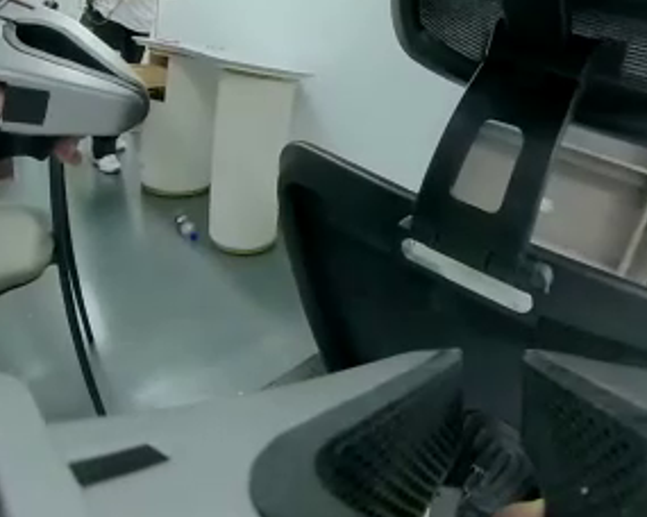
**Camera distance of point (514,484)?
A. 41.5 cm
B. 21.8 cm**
A. 41.5 cm

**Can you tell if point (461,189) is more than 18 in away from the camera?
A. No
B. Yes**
B. Yes

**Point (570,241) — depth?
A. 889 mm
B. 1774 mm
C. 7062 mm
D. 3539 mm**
A. 889 mm

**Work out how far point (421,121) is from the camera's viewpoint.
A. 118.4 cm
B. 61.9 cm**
A. 118.4 cm

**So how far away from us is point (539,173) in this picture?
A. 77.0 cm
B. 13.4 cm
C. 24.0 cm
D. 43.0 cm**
B. 13.4 cm

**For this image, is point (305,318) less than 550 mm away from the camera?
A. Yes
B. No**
B. No

